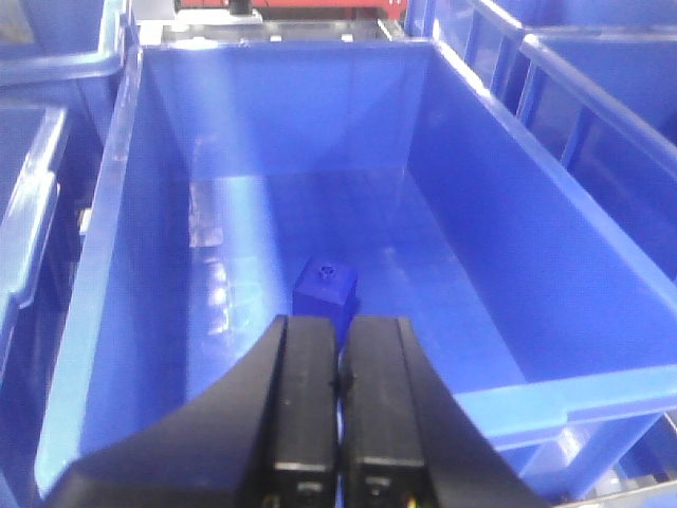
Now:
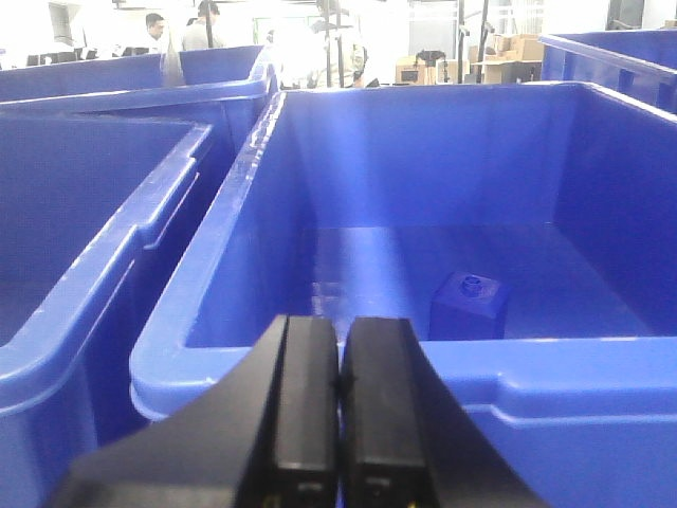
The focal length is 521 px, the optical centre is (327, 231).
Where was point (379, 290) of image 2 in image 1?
[252, 253]
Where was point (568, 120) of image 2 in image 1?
[421, 77]
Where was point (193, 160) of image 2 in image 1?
[52, 175]
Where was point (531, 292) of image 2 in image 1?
[383, 246]
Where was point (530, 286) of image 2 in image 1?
[382, 239]
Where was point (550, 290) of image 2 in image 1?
[398, 242]
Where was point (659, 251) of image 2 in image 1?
[480, 218]
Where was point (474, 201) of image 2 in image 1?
[339, 150]
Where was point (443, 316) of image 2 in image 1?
[304, 301]
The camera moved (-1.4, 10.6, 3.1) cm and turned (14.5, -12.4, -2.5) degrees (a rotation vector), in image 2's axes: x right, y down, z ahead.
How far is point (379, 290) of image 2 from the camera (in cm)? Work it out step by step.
In image 1: (252, 253)
Lens distortion: small
Corrected for the turn = (252, 253) rotated by (-14.5, 12.4, 2.5) degrees = (361, 388)
Parallax in y = 388 − 290 = 98 px
Pixels from centre = 388 − 231 = 157 px
Depth = (focal length × move down − pixels from centre × move ahead) / parallax = (521 × 10.6 − 157 × 3.1) / 98 = (5522.6 − 486.7) / 98 = 5035.9 / 98 = 51.4 cm
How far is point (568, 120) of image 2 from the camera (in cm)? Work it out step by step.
In image 1: (421, 77)
Lens distortion: small
Corrected for the turn = (421, 77) rotated by (-14.5, 12.4, 2.5) degrees = (542, 215)
Parallax in y = 215 − 120 = 95 px
Pixels from centre = 215 − 231 = -16 px
Depth = (focal length × move down − pixels from centre × move ahead) / parallax = (521 × 10.6 − (-16) × 3.1) / 95 = (5522.6 − (-49.6)) / 95 = 5572.2 / 95 = 58.7 cm
